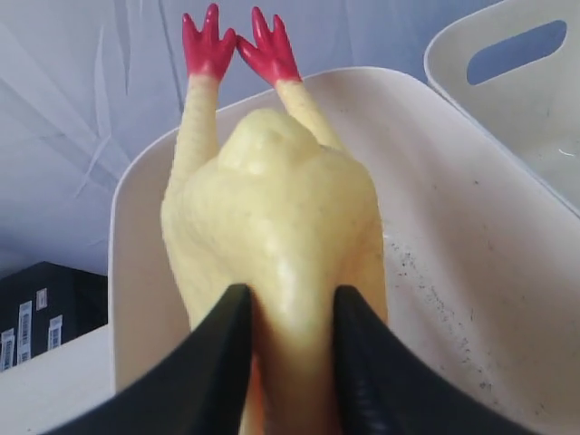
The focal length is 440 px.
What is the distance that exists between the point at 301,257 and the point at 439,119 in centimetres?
15.6

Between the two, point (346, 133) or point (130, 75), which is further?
point (130, 75)

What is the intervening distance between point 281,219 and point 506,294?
0.518ft

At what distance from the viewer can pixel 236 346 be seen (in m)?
0.09

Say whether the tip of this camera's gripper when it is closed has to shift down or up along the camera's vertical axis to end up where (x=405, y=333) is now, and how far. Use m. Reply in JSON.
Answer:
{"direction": "down", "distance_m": 0.060}

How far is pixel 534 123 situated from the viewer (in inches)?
14.16

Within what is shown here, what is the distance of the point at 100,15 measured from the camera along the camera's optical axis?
0.34 metres

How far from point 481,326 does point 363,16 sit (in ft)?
0.95

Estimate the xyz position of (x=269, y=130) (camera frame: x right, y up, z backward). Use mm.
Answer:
(-5, 17, -114)

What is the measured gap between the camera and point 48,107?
1.253 ft

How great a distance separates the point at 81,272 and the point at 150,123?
374 millimetres

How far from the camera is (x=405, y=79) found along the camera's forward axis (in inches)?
9.80

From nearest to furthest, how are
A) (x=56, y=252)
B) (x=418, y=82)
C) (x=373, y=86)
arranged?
(x=418, y=82), (x=373, y=86), (x=56, y=252)

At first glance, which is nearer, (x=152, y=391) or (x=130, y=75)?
(x=152, y=391)

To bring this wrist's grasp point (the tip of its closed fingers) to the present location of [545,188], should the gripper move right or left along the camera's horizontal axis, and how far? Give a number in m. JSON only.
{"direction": "right", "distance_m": 0.099}

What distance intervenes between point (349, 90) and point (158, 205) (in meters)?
0.14

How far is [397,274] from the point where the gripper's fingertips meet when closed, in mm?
226

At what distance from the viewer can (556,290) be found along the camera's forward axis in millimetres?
176

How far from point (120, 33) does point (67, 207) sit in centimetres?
20.9

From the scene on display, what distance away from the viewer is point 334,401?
10.6 cm

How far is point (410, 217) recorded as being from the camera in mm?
313

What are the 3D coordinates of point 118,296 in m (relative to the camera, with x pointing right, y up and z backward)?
(-0.076, -0.044, -0.199)

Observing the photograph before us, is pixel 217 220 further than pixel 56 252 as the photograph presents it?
No

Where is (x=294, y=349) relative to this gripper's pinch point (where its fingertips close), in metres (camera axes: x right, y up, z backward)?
(0.000, -0.003, 0.016)

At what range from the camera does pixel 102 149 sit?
1.399 feet

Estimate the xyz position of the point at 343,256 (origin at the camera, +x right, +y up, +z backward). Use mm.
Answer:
(14, -15, -112)

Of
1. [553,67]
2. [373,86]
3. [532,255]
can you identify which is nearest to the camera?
[532,255]
